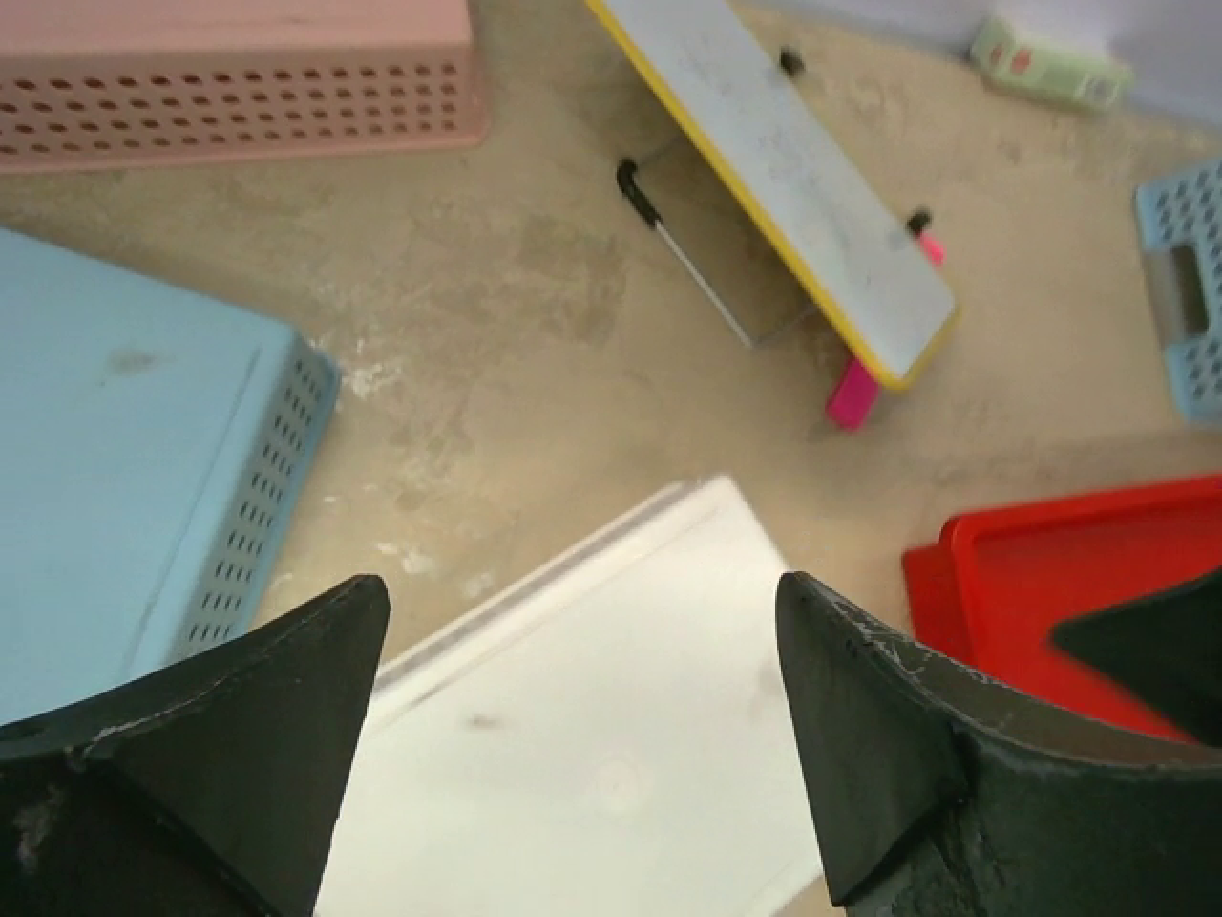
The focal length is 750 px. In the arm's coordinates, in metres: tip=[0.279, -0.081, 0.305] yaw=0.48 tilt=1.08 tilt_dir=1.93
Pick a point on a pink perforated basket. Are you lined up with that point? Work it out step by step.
Pink perforated basket: at (111, 85)
Spot straight below the gripper: (497, 620)
Offset right in the picture ≈ -0.206 m
Offset up in the picture ≈ 0.265 m
Picture right, in the arm's axes = (cos(yaw), sin(yaw)) = (cos(0.48), sin(0.48)) = (0.887, 0.462)
Picture up, in the arm's axes = (-sin(yaw), cos(yaw)) = (-0.462, 0.887)
Move = offset right · picture right + offset up · picture up = -0.206 · (0.887, 0.462) + 0.265 · (-0.462, 0.887) = (-0.305, 0.140) m
Goal = tip + move = (0.279, -0.081) + (-0.305, 0.140) = (-0.026, 0.059) m
Distance to move = √((-0.305)² + 0.140²) = 0.336 m
Lined up (within 0.02 m)? 0.336 ≥ 0.02, so no
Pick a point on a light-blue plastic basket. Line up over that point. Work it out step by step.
Light-blue plastic basket: at (163, 409)
Spot straight below the gripper: (497, 620)
Offset right in the picture ≈ -0.152 m
Offset up in the picture ≈ 0.089 m
Picture right, in the arm's axes = (cos(yaw), sin(yaw)) = (cos(0.48), sin(0.48)) = (0.887, 0.462)
Picture up, in the arm's axes = (-sin(yaw), cos(yaw)) = (-0.462, 0.887)
Move = offset right · picture right + offset up · picture up = -0.152 · (0.887, 0.462) + 0.089 · (-0.462, 0.887) = (-0.176, 0.009) m
Goal = tip + move = (0.279, -0.081) + (-0.176, 0.009) = (0.103, -0.072) m
Distance to move = √((-0.176)² + 0.009²) = 0.176 m
Already lined up (within 0.02 m)? 0.176 ≥ 0.02, so no
